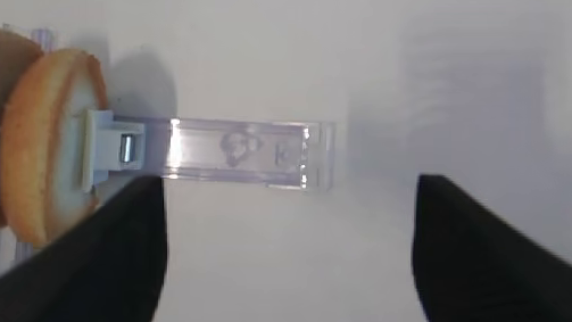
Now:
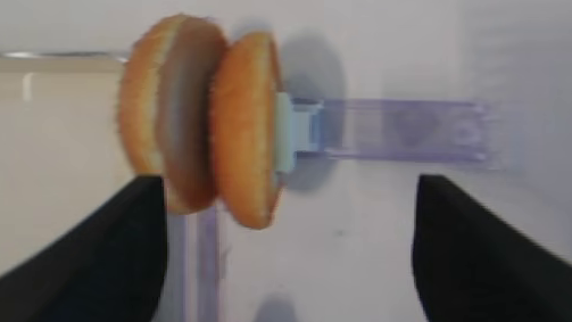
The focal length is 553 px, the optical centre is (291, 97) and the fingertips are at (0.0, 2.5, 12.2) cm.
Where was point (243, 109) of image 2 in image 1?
[26, 128]
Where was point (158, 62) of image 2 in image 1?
out of view
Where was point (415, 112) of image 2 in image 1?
[240, 133]
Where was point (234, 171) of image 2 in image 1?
[11, 190]
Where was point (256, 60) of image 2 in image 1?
[48, 79]
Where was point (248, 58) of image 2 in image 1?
[40, 76]
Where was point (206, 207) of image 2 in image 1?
[0, 225]
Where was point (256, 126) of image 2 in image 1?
[37, 146]
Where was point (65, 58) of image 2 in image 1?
out of view
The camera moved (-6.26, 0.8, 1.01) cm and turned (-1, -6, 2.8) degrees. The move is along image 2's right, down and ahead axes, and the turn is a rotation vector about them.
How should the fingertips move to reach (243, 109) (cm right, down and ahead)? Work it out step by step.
Match in image 1: (26, 128)
Lens distortion: small
Corrected for the turn = (26, 128) rotated by (1, 6, -2.8) degrees = (96, 128)
Shift in x = 96 - 243 = -147 px
Pixels from centre = 96 - 291 = -195 px
Depth = (focal length * move right - pixels from centre * move ahead) / shift = (553 * (-6.26) - (-195) * 1.01) / (-147) = (-3461.78 - (-196.95)) / (-147) = -3264.83 / (-147) = 22.2 cm
Right of the camera = (x - centre x) * depth / focal length = (243 - 291) * 22.2 / 553 = -1.9 cm
Down from the camera = (y - centre y) * depth / focal length = (109 - 97) * 22.2 / 553 = 0.5 cm
From the fingertips = (right, down, depth) - fingertips = (-1.9, 0.5, 22.2) - (0.0, 2.5, 12.2) = (-1.9, -2.0, 10.0) cm
Between the fingers? no
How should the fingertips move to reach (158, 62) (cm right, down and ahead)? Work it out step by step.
Match in image 1: out of view, so can't triangulate
Estimated depth ≈ 22.1 cm
Right of the camera = (x - centre x) * depth / focal length = (158 - 291) * 22.1 / 553 = -5.3 cm
Down from the camera = (y - centre y) * depth / focal length = (62 - 97) * 22.1 / 553 = -1.4 cm
From the fingertips = (right, down, depth) - fingertips = (-5.3, -1.4, 22.1) - (0.0, 2.5, 12.2) = (-5.3, -3.9, 9.9) cm
Between the fingers? no
